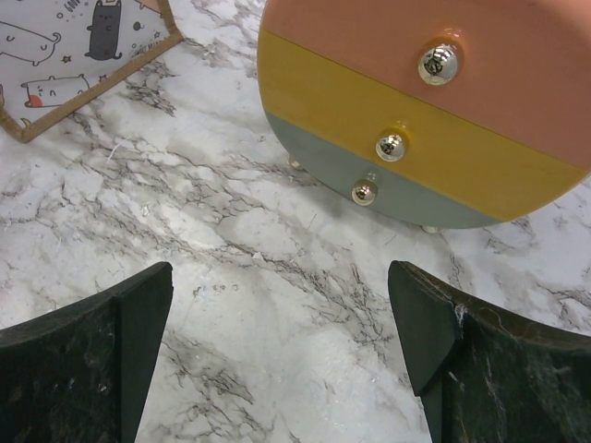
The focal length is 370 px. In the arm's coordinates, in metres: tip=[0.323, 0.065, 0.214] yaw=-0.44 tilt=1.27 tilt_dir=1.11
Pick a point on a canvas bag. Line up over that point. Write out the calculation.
Canvas bag: pixel (66, 50)
Spot straight below the gripper: (273, 326)
Error right in the image ~ -0.206 m
Error up in the image ~ 0.254 m
Image right, in the arm's axes = (cos(yaw), sin(yaw)) = (cos(-0.44), sin(-0.44)) = (0.905, -0.426)
Image up, in the arm's axes = (-sin(yaw), cos(yaw)) = (0.426, 0.905)
Move = error right * image right + error up * image up = -0.206 * (0.905, -0.426) + 0.254 * (0.426, 0.905) = (-0.078, 0.318) m
New position = tip + move = (0.323, 0.065) + (-0.078, 0.318) = (0.245, 0.383) m
Distance to move = sqrt((-0.078)**2 + 0.318**2) = 0.327 m
Lined up to begin with (within 0.02 m)? 0.327 >= 0.02, so no
